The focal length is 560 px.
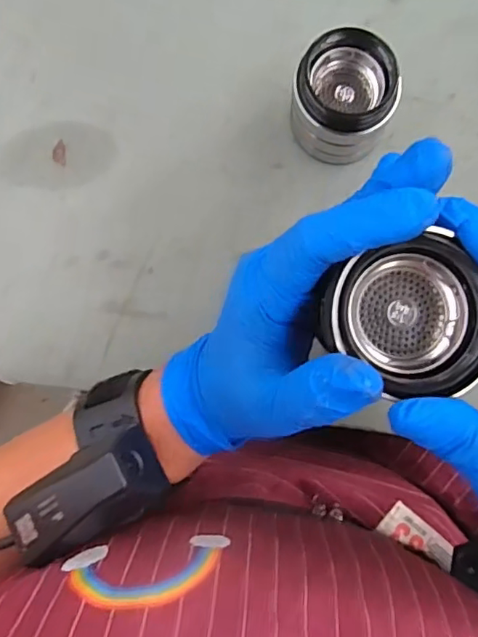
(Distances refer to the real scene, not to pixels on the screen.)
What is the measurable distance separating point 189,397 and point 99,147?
206 millimetres

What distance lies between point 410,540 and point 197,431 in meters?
0.172

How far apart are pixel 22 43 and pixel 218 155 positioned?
0.506 ft

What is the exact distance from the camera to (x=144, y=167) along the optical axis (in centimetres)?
38.0

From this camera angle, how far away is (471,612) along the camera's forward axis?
0.242m

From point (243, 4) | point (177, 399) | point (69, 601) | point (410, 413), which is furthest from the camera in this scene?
point (243, 4)

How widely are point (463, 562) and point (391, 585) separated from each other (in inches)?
2.81

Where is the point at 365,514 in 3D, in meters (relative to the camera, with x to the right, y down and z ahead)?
(0.081, 0.122, 0.356)

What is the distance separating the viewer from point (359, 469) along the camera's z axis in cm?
39.2

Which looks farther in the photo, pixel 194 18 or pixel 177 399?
pixel 194 18

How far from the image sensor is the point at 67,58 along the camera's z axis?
1.255ft

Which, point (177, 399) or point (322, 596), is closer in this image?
point (322, 596)

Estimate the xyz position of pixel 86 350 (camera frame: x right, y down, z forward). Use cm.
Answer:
(-9.8, 1.9, 38.3)

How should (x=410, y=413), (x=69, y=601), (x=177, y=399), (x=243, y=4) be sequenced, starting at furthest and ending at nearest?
(x=243, y=4) → (x=177, y=399) → (x=69, y=601) → (x=410, y=413)

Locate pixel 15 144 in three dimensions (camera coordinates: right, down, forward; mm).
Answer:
(-148, -118, 384)

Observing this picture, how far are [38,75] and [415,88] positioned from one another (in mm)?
263

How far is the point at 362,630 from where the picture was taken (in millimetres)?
216

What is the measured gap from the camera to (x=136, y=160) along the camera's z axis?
0.380 metres

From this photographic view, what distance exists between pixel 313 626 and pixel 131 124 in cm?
31.2

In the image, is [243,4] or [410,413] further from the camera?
[243,4]

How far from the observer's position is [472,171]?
0.366 m

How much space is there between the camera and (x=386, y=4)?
374 mm

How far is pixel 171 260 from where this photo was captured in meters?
0.382
